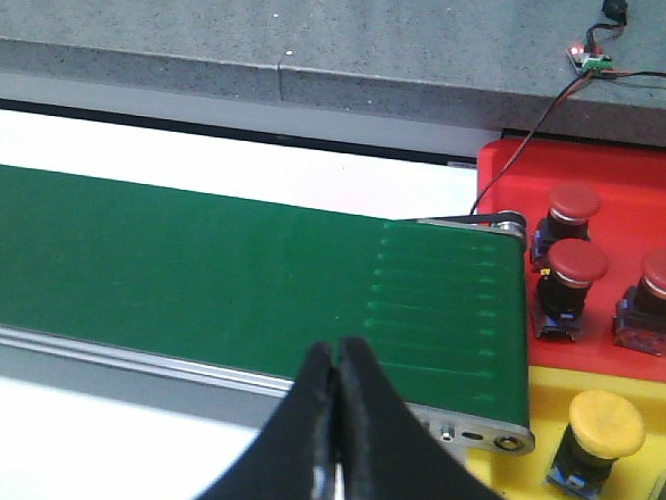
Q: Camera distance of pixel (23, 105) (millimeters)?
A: 660 millimeters
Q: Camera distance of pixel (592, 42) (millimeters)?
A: 530 millimeters
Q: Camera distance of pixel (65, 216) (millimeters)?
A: 428 millimeters
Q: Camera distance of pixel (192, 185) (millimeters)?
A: 562 millimeters
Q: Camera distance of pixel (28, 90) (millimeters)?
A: 641 millimeters
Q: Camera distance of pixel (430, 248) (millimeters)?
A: 398 millimeters
